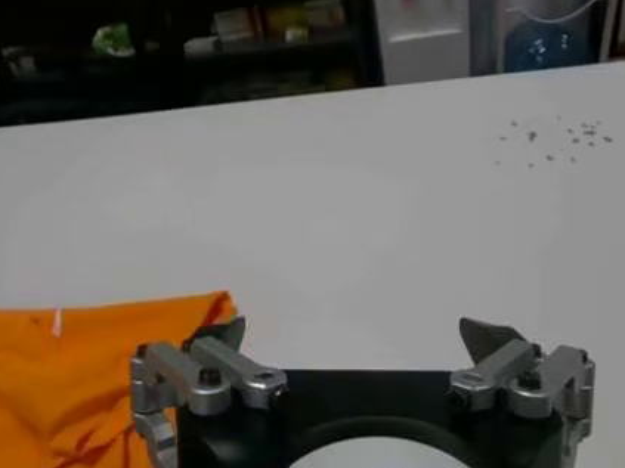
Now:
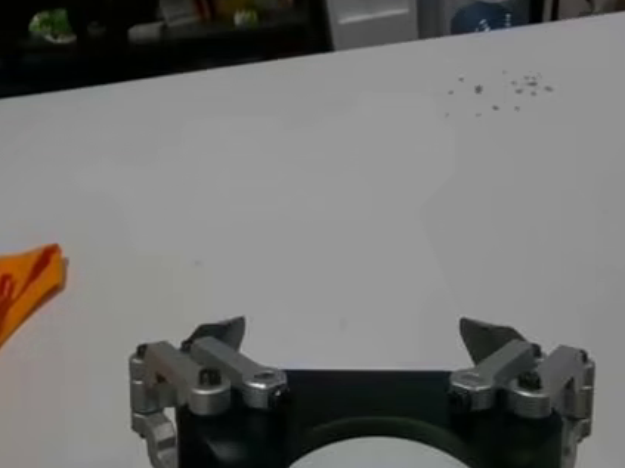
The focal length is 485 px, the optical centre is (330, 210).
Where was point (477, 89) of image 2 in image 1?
[531, 136]
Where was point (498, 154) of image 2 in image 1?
[551, 210]
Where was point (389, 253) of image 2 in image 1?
[432, 314]
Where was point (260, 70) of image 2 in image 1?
[310, 103]
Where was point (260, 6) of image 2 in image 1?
[312, 23]
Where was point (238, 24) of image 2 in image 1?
[289, 40]
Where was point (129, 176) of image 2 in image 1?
[178, 210]
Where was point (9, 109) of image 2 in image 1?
[70, 133]
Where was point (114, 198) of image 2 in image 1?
[163, 233]
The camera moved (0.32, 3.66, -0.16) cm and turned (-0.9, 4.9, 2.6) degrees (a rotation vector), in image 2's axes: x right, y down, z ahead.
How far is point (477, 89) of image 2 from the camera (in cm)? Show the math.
Match in image 1: (531, 136)
Lens distortion: small
With the camera's turn undone = (531, 136) rotated by (0.9, -4.9, -2.6) degrees = (481, 123)
Parallax in y = 123 - 89 = 34 px
Pixels from centre = 123 - 210 = -87 px
Depth = (focal length × move down - pixels from centre × move ahead) / parallax = (485 × 3.66 - (-87) × (-0.16)) / 34 = (1775.1 - 13.92) / 34 = 1761.18 / 34 = 51.8 cm
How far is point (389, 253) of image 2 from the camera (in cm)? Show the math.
Match in image 1: (432, 314)
Lens distortion: small
With the camera's turn undone = (432, 314) rotated by (0.9, -4.9, -2.6) degrees = (393, 301)
Parallax in y = 301 - 253 = 48 px
Pixels from centre = 301 - 210 = 91 px
Depth = (focal length × move down - pixels from centre × move ahead) / parallax = (485 × 3.66 - 91 × (-0.16)) / 48 = (1775.1 - (-14.56)) / 48 = 1789.66 / 48 = 37.3 cm
